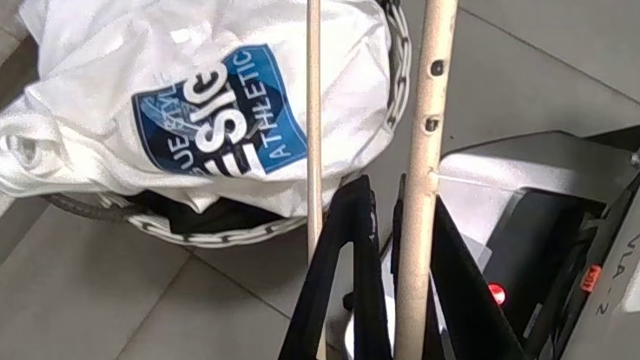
Input: depth of the spot at (237, 108)
Tell me briefly.
Output: Maybe 501 mm.
Input: What's the difference between how far the spot at (546, 171) is and how far the spot at (355, 66) is from the camera? Tell me briefly.
Output: Close to 108 mm.
Input: Is the spot at (370, 5) out past 350 mm from the camera? Yes or no?
Output: Yes.
Input: How much distance separates the camera from the spot at (145, 281)? Tell me briefly.
Output: Estimated at 867 mm.
Input: What distance is the spot at (534, 59) from the camera at? Answer in a sentence.
Output: The camera is 969 mm from the spot at (534, 59).
Input: Measure the spot at (546, 171) to the spot at (145, 281), straight line. Answer in a sentence.
Output: I get 596 mm.
Input: How far does the spot at (540, 243) lie from the point of view of this shot? Answer in a sentence.
Output: Its depth is about 616 mm.
